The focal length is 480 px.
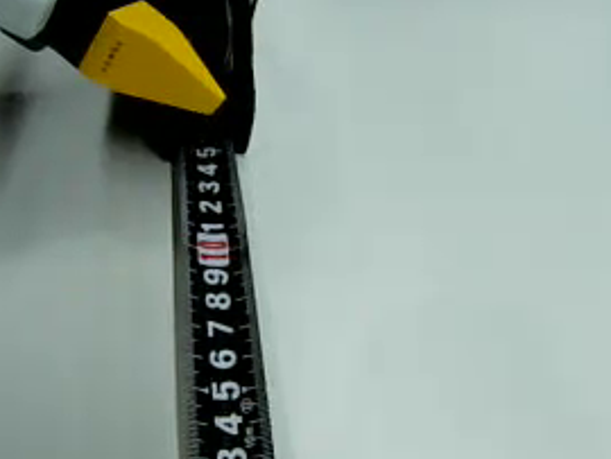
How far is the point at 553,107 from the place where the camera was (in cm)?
24.1

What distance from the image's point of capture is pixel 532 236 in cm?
18.5

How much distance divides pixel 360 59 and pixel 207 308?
169 mm

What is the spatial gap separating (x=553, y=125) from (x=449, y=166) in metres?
0.082

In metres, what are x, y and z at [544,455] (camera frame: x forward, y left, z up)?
(0.133, -0.083, -0.071)

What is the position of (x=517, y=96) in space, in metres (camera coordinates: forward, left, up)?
(0.242, -0.118, 0.077)

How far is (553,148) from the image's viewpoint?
0.722 ft

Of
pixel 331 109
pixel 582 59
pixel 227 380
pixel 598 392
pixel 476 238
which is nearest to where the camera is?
pixel 227 380

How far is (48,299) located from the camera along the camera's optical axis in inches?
6.07

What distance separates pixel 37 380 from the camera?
0.445 feet

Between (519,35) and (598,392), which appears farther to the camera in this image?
(519,35)

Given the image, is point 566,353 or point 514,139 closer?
point 566,353

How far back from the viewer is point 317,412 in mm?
138

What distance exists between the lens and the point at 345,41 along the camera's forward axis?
0.255 meters

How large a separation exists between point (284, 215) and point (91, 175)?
0.282 feet

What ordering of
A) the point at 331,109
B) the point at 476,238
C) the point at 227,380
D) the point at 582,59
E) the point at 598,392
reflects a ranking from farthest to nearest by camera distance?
the point at 582,59 > the point at 331,109 > the point at 476,238 > the point at 598,392 > the point at 227,380

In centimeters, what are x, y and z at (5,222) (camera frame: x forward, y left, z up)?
(17.4, 12.5, 0.7)

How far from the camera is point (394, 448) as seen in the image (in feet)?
0.435

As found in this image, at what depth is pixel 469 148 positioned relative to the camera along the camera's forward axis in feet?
0.695

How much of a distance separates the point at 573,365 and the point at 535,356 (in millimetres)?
18

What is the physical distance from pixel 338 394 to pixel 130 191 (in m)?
0.115

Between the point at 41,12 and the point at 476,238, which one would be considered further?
the point at 476,238

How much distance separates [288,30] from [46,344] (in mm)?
209
